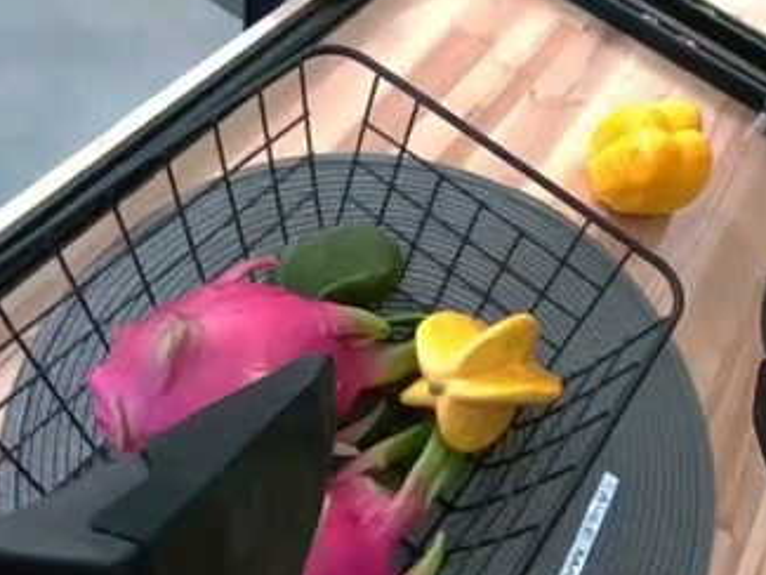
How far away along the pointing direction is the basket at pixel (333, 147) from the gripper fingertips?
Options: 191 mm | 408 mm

408 mm

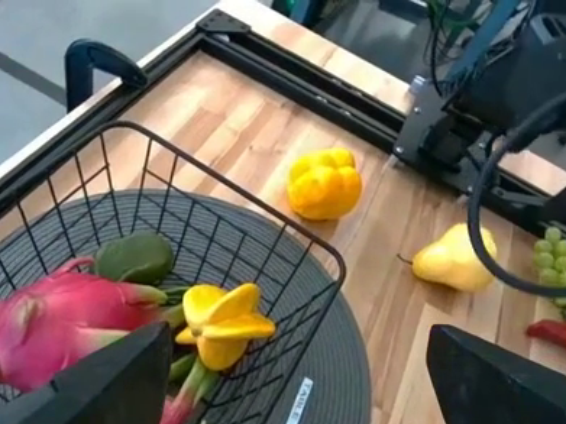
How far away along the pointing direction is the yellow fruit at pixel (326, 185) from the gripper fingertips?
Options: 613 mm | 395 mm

395 mm

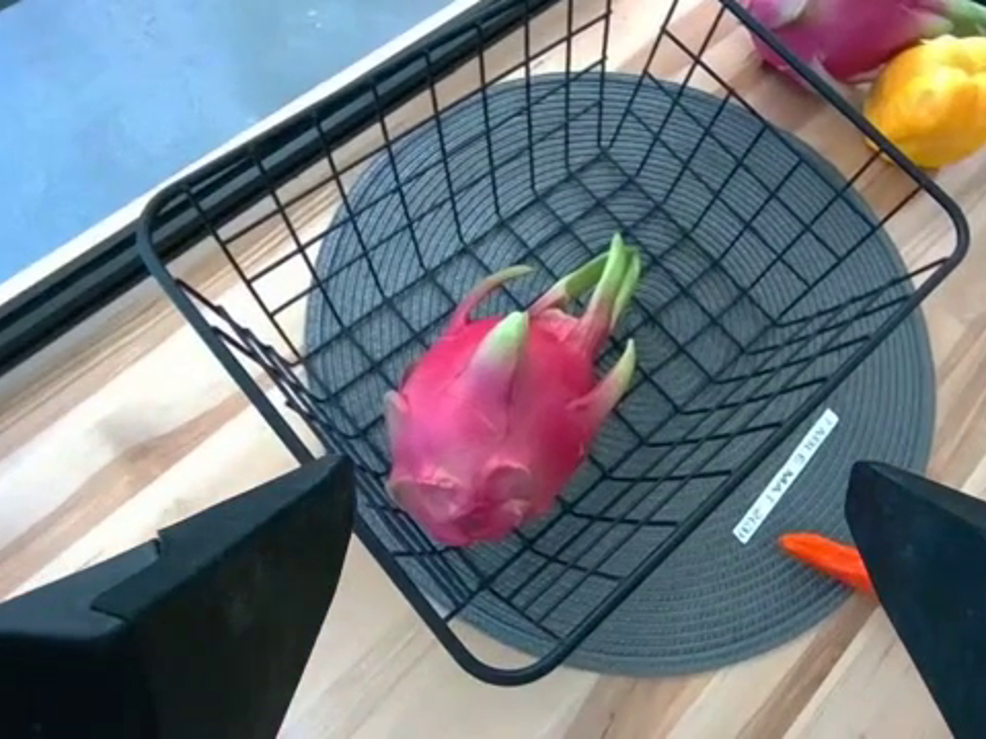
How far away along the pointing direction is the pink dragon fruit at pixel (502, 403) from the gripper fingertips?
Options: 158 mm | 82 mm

158 mm

